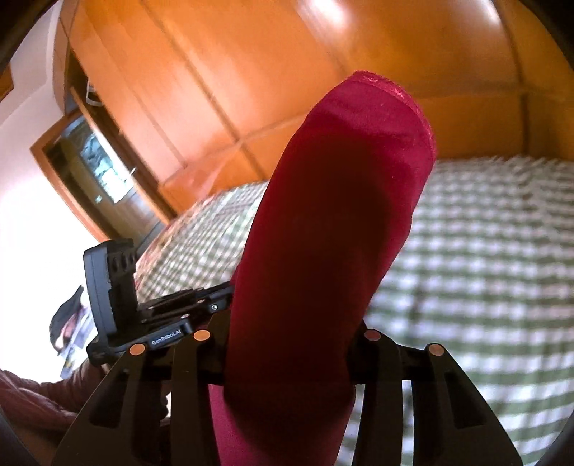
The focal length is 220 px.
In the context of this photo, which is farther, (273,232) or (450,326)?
(450,326)

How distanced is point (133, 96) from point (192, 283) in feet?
2.742

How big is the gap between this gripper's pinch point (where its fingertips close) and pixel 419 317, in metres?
0.151

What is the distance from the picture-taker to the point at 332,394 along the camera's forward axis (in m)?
0.065

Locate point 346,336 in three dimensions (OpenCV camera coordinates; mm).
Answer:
(22, 36, 75)

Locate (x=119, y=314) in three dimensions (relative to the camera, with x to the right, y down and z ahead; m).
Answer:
(-0.129, 0.057, 0.128)

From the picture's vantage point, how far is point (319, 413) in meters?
0.063

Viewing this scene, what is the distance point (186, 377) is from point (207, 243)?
508 millimetres

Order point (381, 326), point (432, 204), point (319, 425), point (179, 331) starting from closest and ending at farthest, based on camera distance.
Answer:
point (319, 425) < point (179, 331) < point (381, 326) < point (432, 204)

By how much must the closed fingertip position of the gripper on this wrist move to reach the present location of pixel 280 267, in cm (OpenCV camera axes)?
(-0.3, -2.6, -4.7)

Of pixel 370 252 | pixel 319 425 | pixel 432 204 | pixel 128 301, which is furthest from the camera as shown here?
pixel 432 204

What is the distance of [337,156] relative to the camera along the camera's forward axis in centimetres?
9.6

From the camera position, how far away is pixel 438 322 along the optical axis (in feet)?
0.562

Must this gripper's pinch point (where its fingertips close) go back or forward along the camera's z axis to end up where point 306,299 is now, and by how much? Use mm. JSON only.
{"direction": "back", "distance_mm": 52}

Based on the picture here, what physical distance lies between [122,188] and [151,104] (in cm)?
296.8

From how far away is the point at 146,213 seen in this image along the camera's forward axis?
3.058 m

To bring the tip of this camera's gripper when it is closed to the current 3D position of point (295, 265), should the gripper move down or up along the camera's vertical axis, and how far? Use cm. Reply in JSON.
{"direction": "up", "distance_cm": 2.7}

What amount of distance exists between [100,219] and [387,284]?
377.6cm

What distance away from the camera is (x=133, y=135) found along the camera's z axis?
2.742 feet

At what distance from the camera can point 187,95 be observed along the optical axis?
0.539 m

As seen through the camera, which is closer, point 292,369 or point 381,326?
point 292,369

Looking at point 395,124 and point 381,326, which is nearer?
point 395,124

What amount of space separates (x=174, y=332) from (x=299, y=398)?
0.099m

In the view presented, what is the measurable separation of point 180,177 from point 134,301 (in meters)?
0.933

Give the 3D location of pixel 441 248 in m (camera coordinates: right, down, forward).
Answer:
(0.187, 0.011, 0.222)

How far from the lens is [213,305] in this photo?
165 mm

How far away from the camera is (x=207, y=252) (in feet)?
1.617
